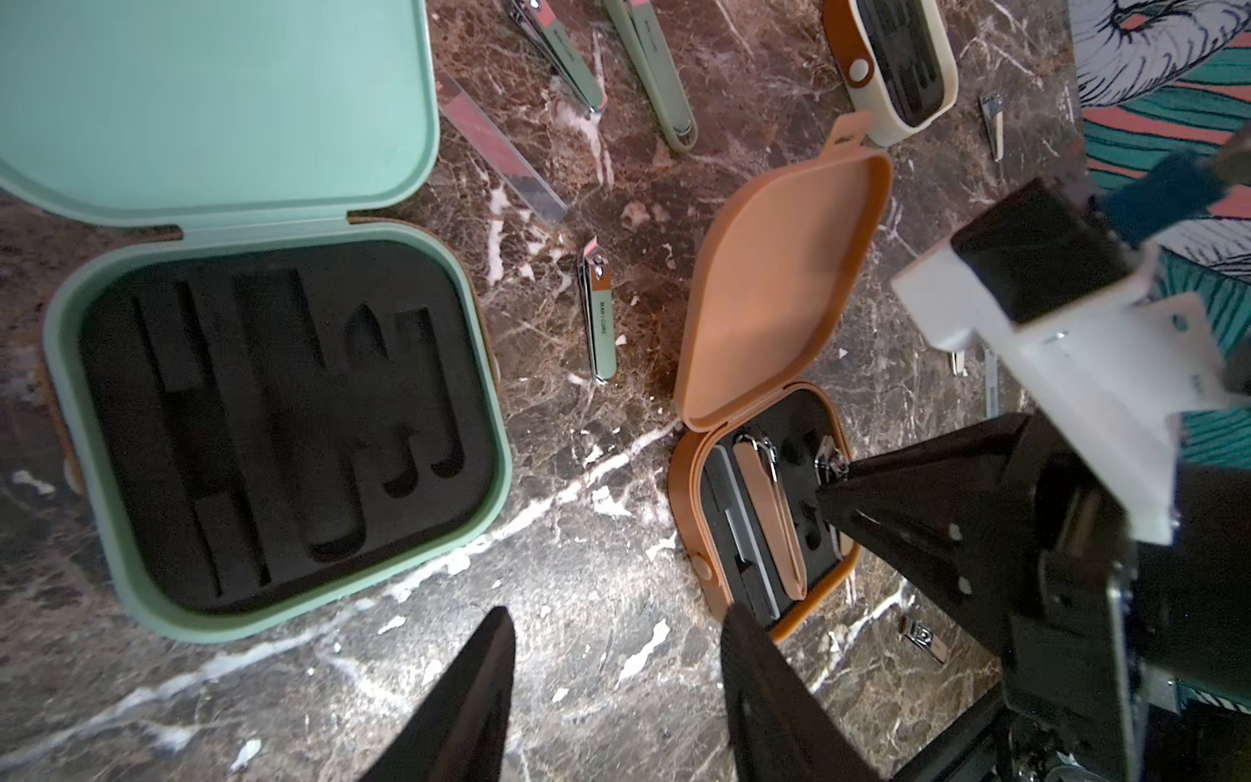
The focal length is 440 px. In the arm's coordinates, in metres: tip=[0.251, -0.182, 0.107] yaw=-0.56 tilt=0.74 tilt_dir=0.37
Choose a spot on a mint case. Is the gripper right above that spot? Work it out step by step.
Mint case: at (502, 461)
Where the gripper would land: (502, 535)
Gap right in the picture: about -0.006 m
Gap up in the picture: about 0.030 m
Picture right, in the arm's axes = (cos(yaw), sin(yaw)) = (cos(-0.56), sin(-0.56)) = (0.847, -0.531)
Picture up, in the arm's axes = (-sin(yaw), cos(yaw)) = (0.531, 0.847)
Move = gap right * picture right + gap up * picture up = -0.006 * (0.847, -0.531) + 0.030 * (0.531, 0.847) = (0.011, 0.029) m
New position = tip + move = (0.251, -0.182) + (0.011, 0.029) = (0.262, -0.153) m
Distance to move = sqrt(0.011^2 + 0.029^2) = 0.031 m
Lined up (within 0.02 m)? 0.031 >= 0.02, so no
